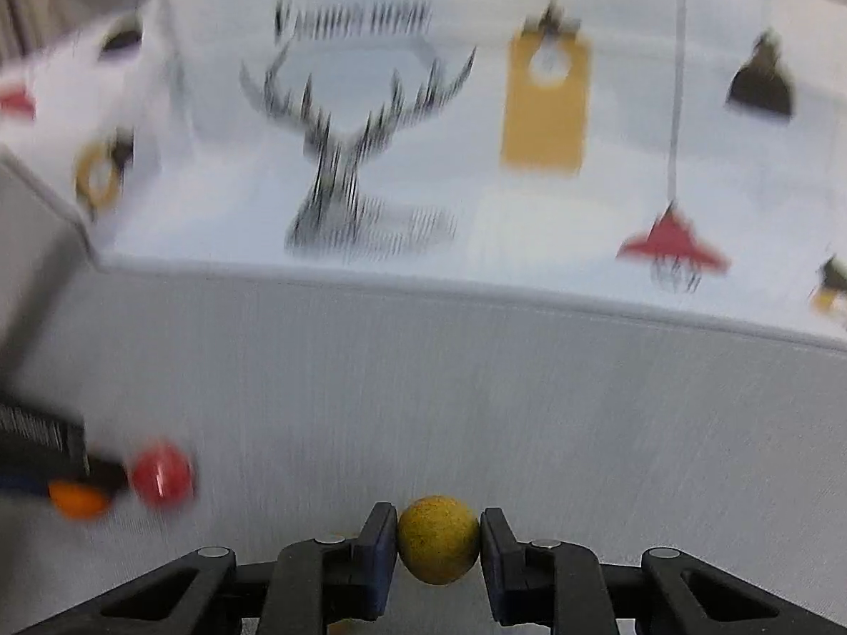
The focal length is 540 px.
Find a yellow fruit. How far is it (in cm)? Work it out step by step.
Position in the image: (437, 532)
Opposite edges: (438, 495), (438, 584)
Apparent span = 584 - 495 = 89 px
Actual span ≈ 2.2 cm
Distance from the camera = focal length * actual span / apparent span = 540 * 2.2 / 89 = 13.3 cm
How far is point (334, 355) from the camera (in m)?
0.291
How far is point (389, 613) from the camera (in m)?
0.200
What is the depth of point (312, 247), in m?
0.358
